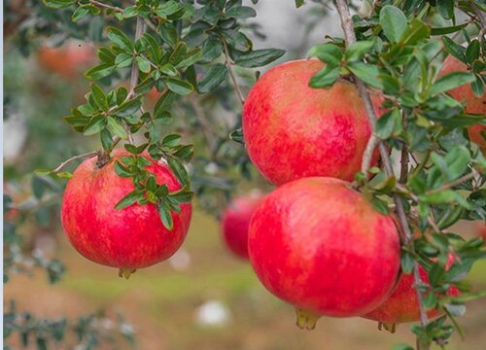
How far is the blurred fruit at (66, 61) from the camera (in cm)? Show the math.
Endpoints: (38, 62), (96, 52)
Actual size ≈ 11.7 cm
Size in the image = √((96 − 38)² + (62 − 52)²) = 59 px
Focal length ≈ 2040 px
Depth = focal length × actual size ÷ size in the image = 2040 × 11.7 ÷ 59 = 404.5 cm
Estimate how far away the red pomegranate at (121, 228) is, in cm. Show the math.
Endpoints: (61, 211), (192, 211)
Actual size ≈ 8.0 cm
Size in the image = 192 − 61 = 131 px
Depth = focal length × actual size ÷ size in the image = 2040 × 8.0 ÷ 131 = 124.6 cm
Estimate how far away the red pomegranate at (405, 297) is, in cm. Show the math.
Endpoints: (363, 316), (452, 253)
Actual size ≈ 6.5 cm
Size in the image = √((452 − 363)² + (316 − 253)²) = 109 px
Depth = focal length × actual size ÷ size in the image = 2040 × 6.5 ÷ 109 = 121.7 cm
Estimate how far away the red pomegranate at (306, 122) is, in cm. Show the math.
Endpoints: (241, 126), (370, 126)
Actual size ≈ 7.6 cm
Size in the image = 370 − 241 = 129 px
Depth = focal length × actual size ÷ size in the image = 2040 × 7.6 ÷ 129 = 120.2 cm
